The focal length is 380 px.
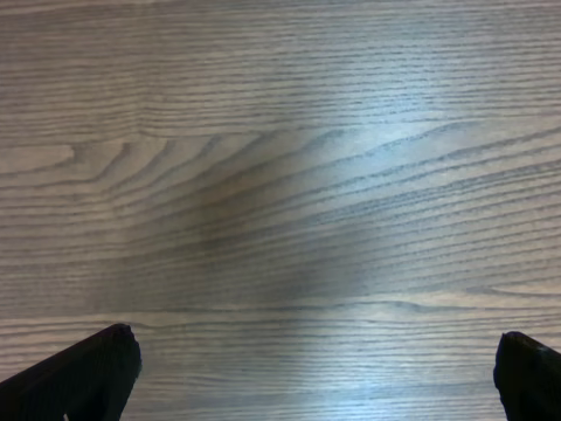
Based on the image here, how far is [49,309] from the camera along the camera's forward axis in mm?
293

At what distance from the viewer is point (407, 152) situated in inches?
10.08

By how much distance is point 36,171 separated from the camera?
0.923ft

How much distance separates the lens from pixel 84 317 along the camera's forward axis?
11.47 inches

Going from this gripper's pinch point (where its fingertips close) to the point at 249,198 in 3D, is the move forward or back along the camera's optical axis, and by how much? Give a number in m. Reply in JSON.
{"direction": "forward", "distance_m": 0.175}

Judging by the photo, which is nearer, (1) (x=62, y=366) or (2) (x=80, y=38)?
(1) (x=62, y=366)

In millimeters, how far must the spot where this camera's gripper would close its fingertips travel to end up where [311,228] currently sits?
176

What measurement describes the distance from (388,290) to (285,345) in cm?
8.6

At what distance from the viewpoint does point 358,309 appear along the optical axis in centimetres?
27.2

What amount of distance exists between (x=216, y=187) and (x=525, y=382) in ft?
0.732

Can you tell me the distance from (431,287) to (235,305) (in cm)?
14.3

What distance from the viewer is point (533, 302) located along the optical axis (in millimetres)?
260

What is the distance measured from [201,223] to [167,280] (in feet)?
0.159

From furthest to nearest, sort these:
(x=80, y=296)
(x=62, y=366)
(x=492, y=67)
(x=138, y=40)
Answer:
(x=80, y=296) → (x=138, y=40) → (x=492, y=67) → (x=62, y=366)

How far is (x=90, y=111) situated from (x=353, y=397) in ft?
0.913

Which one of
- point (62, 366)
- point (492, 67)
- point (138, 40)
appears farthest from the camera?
point (138, 40)

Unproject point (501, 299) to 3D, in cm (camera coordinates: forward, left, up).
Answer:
(26.2, -16.2, -6.6)

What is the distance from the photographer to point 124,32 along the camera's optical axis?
0.265m

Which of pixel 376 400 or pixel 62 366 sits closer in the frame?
pixel 62 366

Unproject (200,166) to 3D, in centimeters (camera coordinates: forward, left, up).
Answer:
(27.0, 5.5, 3.0)

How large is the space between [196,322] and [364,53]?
0.733 feet

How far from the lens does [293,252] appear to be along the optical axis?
271mm

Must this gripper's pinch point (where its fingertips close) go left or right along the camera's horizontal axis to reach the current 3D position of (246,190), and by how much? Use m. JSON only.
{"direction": "left", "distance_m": 0.032}

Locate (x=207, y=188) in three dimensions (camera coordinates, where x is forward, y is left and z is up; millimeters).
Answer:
(272, 50, 15)

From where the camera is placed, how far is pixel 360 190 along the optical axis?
0.859 feet

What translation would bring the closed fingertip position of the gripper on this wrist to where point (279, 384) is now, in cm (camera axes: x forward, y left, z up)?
(19.0, 0.9, -9.6)
